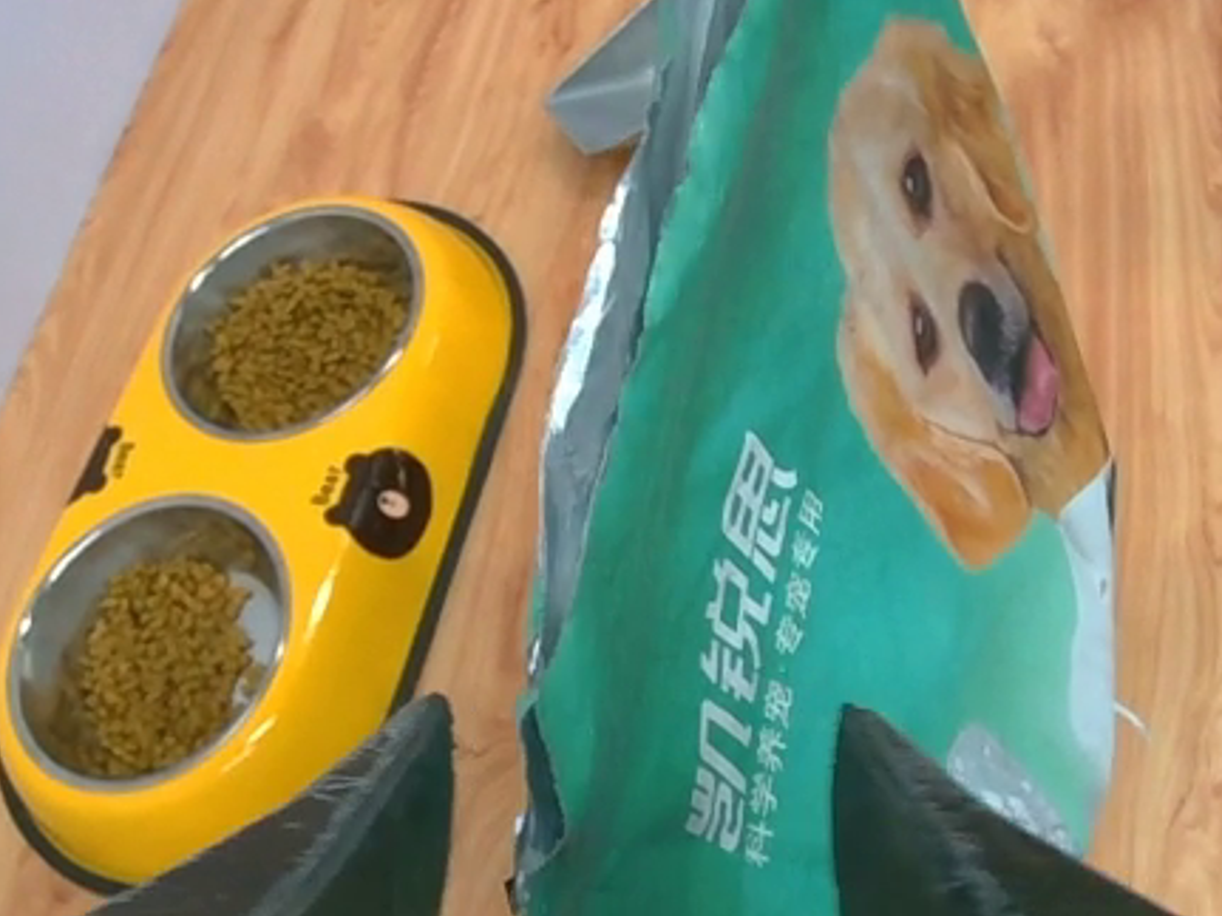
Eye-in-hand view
Judging from the image, the yellow feeder is about 35 cm long.
Along the camera's viewing axis, the pet food seen at (307, 327) is 62 cm out.
